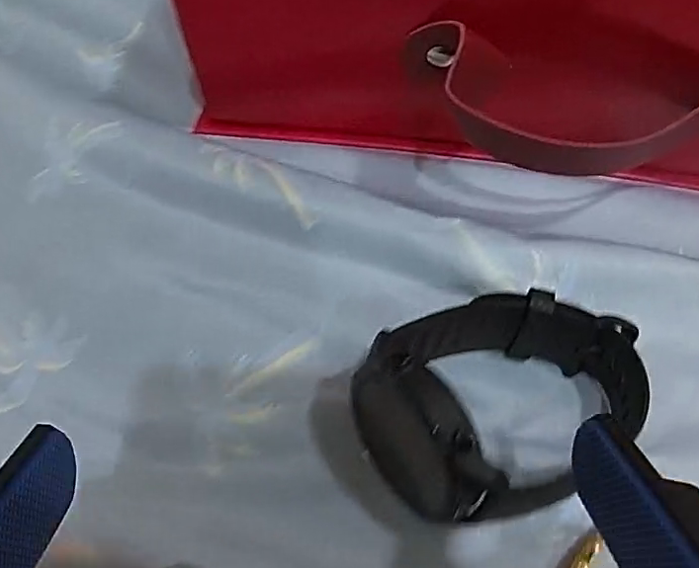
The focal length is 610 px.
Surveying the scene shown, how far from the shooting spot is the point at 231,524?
0.510 ft

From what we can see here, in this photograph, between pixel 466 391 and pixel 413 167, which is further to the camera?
pixel 413 167

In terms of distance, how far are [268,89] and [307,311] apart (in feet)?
0.299

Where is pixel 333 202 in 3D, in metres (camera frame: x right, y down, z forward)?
(-0.005, -0.027, 0.202)

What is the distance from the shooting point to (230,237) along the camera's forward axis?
0.206 metres

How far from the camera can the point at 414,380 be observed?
14.0 cm

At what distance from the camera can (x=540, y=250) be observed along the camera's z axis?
188 millimetres

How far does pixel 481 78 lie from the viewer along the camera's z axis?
18.3 centimetres

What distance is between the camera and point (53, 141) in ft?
0.786

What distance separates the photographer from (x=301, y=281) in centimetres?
19.6

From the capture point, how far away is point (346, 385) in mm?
178

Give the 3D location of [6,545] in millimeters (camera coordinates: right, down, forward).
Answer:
(-52, 41, 77)

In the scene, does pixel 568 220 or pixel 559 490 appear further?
pixel 568 220

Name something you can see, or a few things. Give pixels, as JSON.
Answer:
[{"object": "black rubber-strap wristwatch", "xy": [476, 405]}]

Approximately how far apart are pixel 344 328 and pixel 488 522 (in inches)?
2.87

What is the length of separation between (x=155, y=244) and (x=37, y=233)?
5.3 centimetres

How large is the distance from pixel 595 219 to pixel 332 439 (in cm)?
12.2

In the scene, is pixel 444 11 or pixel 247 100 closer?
pixel 444 11
